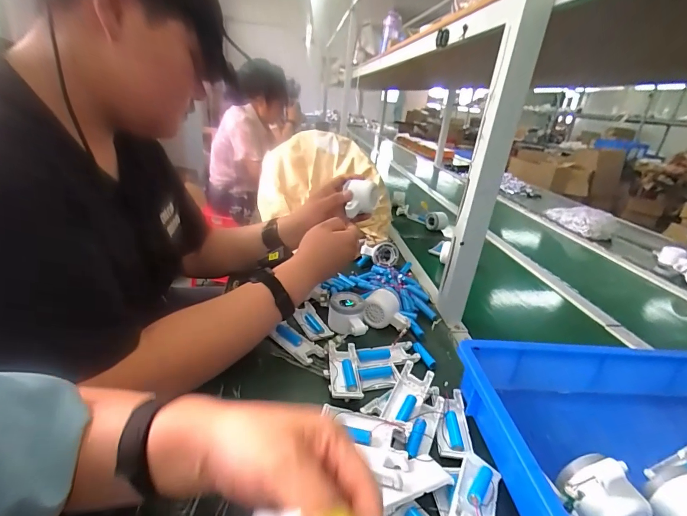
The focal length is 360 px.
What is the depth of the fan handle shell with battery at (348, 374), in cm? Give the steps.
Edge pixels: (349, 343), (351, 399)
Real size ≈ 7.8 cm
Size in pixels = √((351 − 349)² + (399 − 343)²) = 56 px
Distance = focal length × real size ÷ size in pixels = 360 × 7.8 ÷ 56 = 50.1 cm
